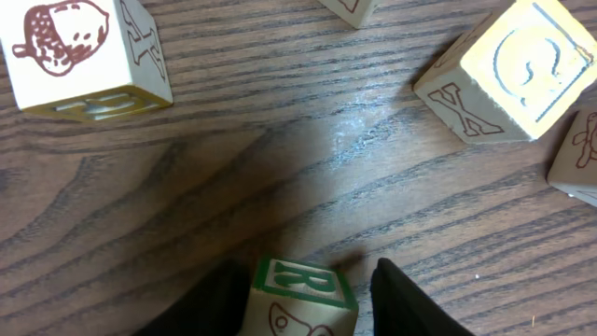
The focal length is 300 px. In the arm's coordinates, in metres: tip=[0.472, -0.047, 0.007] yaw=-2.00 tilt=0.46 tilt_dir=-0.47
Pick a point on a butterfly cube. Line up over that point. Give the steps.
Butterfly cube: pixel (301, 304)
Where the gripper would land: (296, 276)
Error right in the picture ≈ 0.001 m
Error up in the picture ≈ 0.000 m
Picture right, in the arm's axes = (cos(yaw), sin(yaw)) = (cos(-2.00), sin(-2.00)) = (-0.416, -0.909)
Picture up, in the arm's axes = (-sin(yaw), cos(yaw)) = (0.909, -0.416)
Move = error right × picture right + error up × picture up = 0.001 × (-0.416, -0.909) + 0.000 × (0.909, -0.416) = (0.000, -0.001) m
New position = tip + move = (0.472, -0.047) + (0.000, -0.001) = (0.472, -0.048) m
Distance to move = √(0.000² + (-0.001)²) = 0.001 m
Already lined up (within 0.02 m)? 0.001 < 0.02, so yes
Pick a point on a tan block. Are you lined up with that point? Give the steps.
Tan block: pixel (513, 74)
Where the gripper would land: (296, 276)
Error right in the picture ≈ 0.055 m
Error up in the picture ≈ 0.059 m
Picture right, in the arm's axes = (cos(yaw), sin(yaw)) = (cos(-2.00), sin(-2.00)) = (-0.416, -0.909)
Picture up, in the arm's axes = (-sin(yaw), cos(yaw)) = (0.909, -0.416)
Move = error right × picture right + error up × picture up = 0.055 × (-0.416, -0.909) + 0.059 × (0.909, -0.416) = (0.031, -0.075) m
New position = tip + move = (0.472, -0.047) + (0.031, -0.075) = (0.503, -0.122) m
Distance to move = √(0.031² + (-0.075)²) = 0.081 m
Lined up (within 0.02 m)? 0.081 ≥ 0.02, so no
